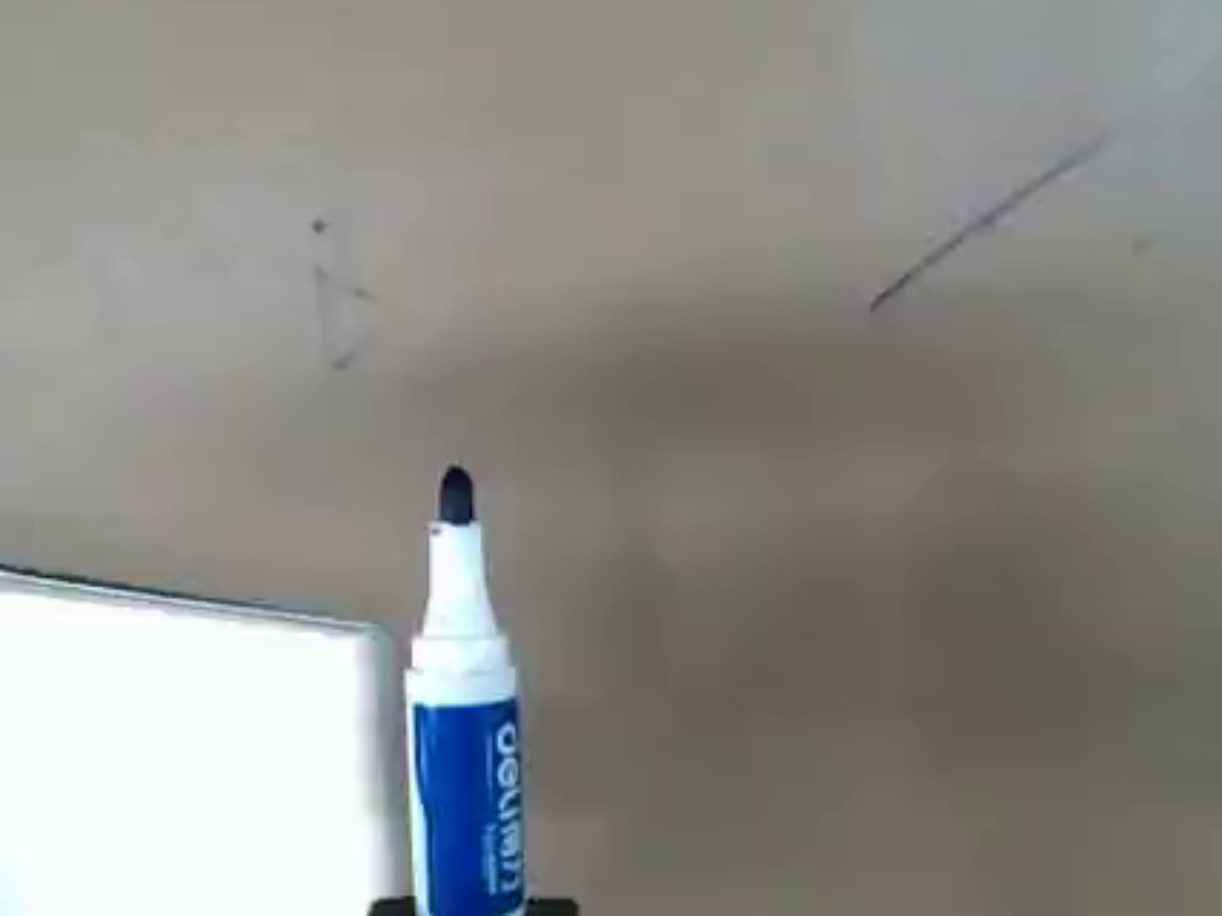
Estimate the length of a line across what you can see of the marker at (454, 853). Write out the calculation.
Actual span ≈ 1.4 cm
Edge pixels: (414, 855), (523, 851)
Span in pixels = √((523 − 414)² + (855 − 851)²) = 109 px
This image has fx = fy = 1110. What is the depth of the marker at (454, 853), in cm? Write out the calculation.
Depth = focal length × actual span ÷ span in pixels = 1110 × 1.4 ÷ 109 = 14.3 cm
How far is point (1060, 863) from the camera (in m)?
0.217
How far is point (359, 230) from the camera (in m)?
0.234
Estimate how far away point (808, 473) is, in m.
0.213
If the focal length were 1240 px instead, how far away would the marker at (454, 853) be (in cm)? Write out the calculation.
Depth = focal length × actual span ÷ span in pixels = 1240 × 1.4 ÷ 109 = 15.9 cm
